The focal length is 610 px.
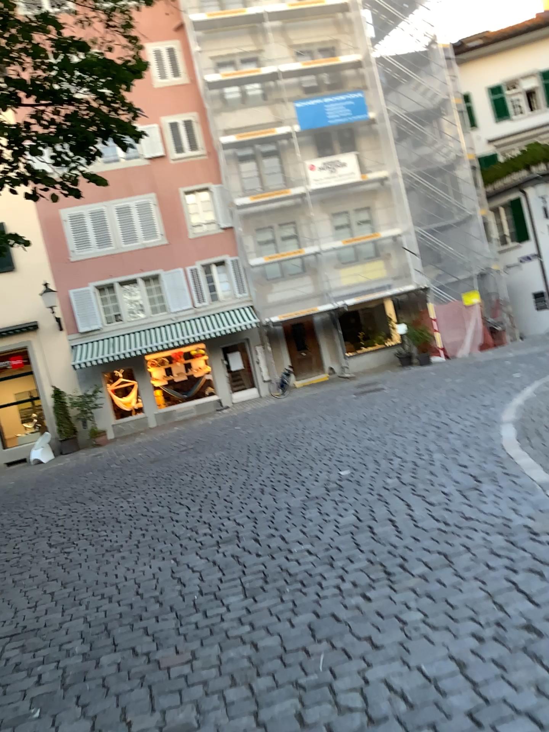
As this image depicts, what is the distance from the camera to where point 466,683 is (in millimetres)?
2334

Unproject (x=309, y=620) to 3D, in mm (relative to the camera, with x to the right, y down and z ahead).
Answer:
(186, 1365, 3162)

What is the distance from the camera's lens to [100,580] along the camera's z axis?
4516mm

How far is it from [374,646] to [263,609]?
34.0 inches

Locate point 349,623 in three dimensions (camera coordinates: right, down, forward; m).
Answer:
(0.38, 1.32, 3.03)

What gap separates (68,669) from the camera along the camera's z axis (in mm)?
3131

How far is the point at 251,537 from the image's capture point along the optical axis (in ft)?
15.9

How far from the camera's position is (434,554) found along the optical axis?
3.67 m

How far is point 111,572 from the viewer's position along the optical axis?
467cm

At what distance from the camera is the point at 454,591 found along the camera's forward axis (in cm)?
312

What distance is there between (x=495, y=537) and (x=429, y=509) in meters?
0.85

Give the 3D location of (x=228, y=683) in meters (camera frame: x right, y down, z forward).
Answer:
(-0.20, 1.45, 2.71)

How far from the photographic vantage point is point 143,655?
316cm

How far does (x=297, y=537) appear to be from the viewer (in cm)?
459
